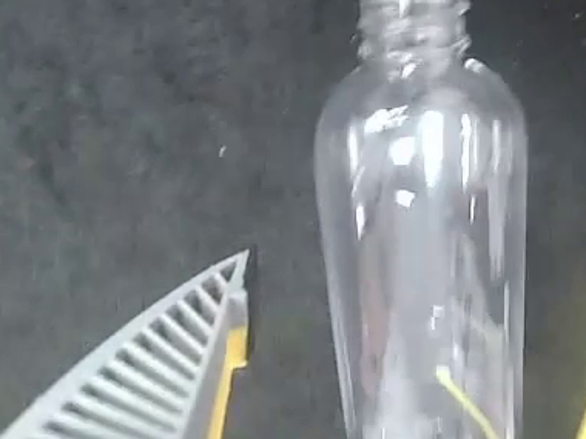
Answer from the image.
In the comparison between the point at 298,96 and the point at 162,270, the closer to the camera is the point at 298,96.
Along the camera's viewing axis, the point at 181,168 is 16.4 centimetres out.
The distance from the camera to the point at 5,119 is 16.1 centimetres.
The range from the camera to the point at 128,90 is 15.5 centimetres.
Seen from the camera, the point at 222,307 lies at a depth of 11.4 centimetres.
The distance between the lens and the point at 205,336 is 11.0 centimetres.
